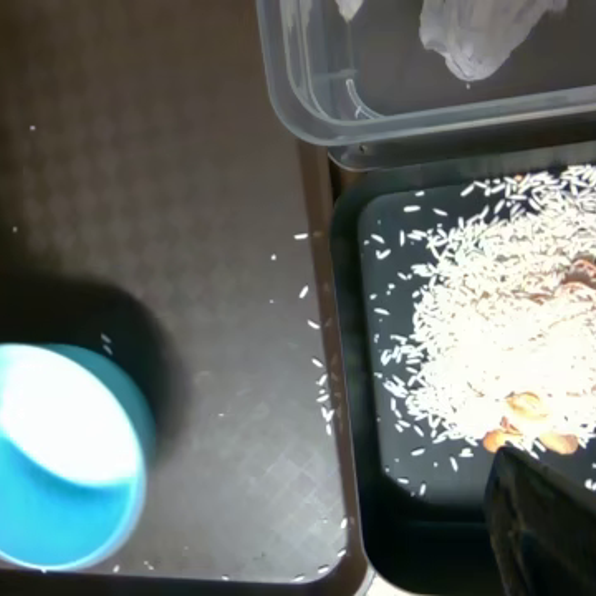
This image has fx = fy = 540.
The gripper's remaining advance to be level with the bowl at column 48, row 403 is 7 inches.
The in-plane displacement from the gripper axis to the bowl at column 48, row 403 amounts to 4 inches to the left and 4 inches down.
